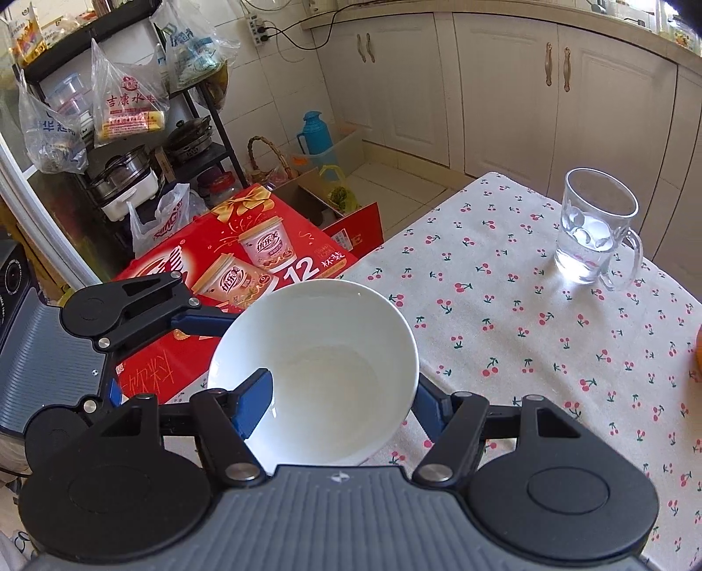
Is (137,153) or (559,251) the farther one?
(137,153)

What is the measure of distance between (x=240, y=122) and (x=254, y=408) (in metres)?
1.588

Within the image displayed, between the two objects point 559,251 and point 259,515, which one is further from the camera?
point 559,251

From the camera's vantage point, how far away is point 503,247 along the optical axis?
320mm

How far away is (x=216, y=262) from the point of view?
0.457 m

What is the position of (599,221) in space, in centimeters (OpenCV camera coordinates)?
(22.0, -6.8, 20.7)

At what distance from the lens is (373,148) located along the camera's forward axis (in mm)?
1534

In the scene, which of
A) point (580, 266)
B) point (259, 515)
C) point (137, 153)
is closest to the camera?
point (259, 515)

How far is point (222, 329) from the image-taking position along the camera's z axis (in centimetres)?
17.1

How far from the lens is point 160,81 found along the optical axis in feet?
2.475

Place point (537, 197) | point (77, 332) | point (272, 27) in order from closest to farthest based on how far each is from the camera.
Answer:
point (77, 332) → point (537, 197) → point (272, 27)

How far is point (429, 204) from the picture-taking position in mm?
1291

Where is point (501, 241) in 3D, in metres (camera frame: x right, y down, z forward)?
(0.178, -0.067, 0.325)

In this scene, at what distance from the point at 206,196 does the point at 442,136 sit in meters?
1.008

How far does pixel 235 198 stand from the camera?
0.557 metres

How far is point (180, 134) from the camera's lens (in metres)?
1.072

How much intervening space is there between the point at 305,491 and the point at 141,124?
1143 mm

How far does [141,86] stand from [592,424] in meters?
1.261

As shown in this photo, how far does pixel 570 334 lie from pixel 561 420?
8.67 inches

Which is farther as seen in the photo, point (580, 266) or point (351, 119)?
point (351, 119)

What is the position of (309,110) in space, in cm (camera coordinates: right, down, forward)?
(-15.9, -101.4, 151.4)

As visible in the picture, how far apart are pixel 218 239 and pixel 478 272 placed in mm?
385

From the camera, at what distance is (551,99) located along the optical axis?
685 mm
